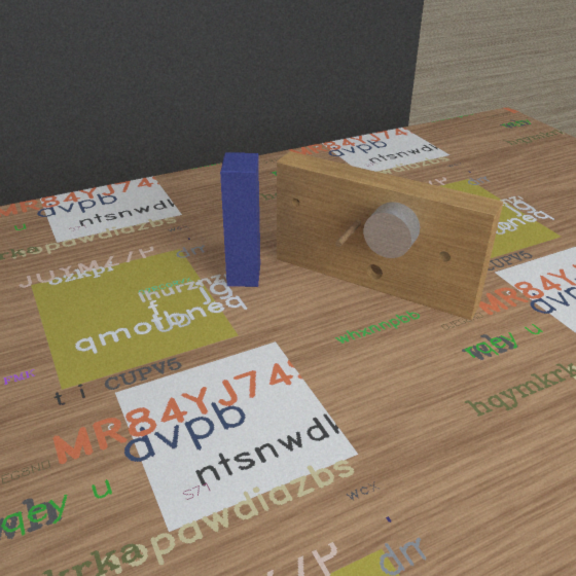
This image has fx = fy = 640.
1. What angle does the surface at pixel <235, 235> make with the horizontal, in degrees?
90
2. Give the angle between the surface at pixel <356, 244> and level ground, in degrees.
90
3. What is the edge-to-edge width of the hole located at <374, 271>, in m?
0.014
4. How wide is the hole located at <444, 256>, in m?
0.009
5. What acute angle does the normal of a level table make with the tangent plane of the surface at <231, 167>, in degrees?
88
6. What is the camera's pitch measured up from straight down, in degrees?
54
